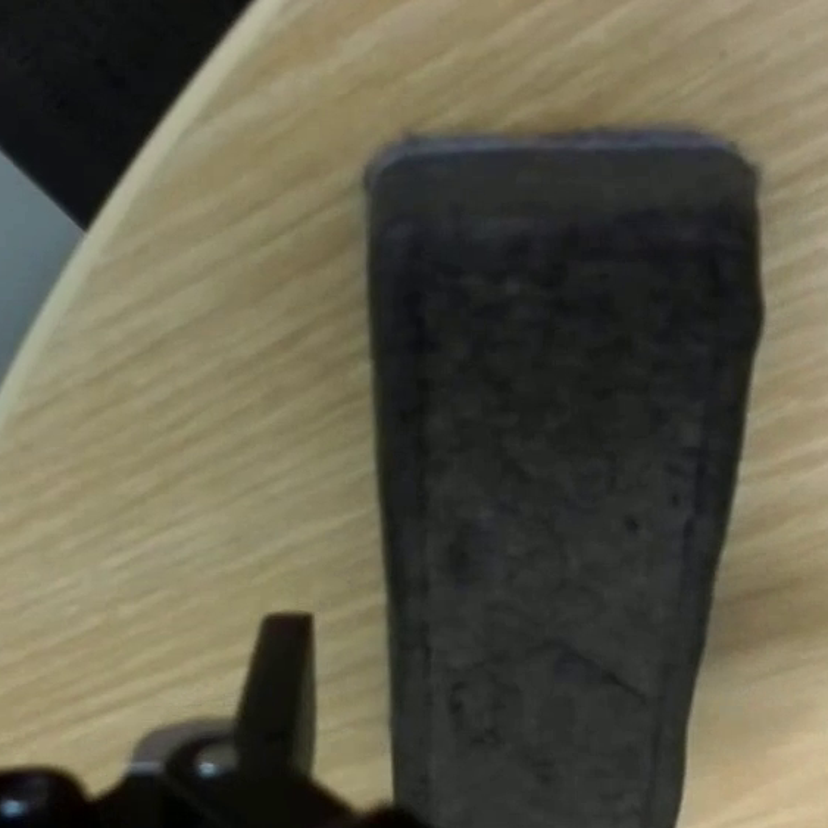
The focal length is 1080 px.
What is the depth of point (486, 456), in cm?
14.8
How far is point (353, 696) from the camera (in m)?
0.206
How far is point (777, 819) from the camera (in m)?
0.226
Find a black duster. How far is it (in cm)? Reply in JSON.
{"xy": [566, 484], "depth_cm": 15.1}
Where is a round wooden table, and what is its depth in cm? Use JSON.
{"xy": [155, 546], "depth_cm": 18.6}
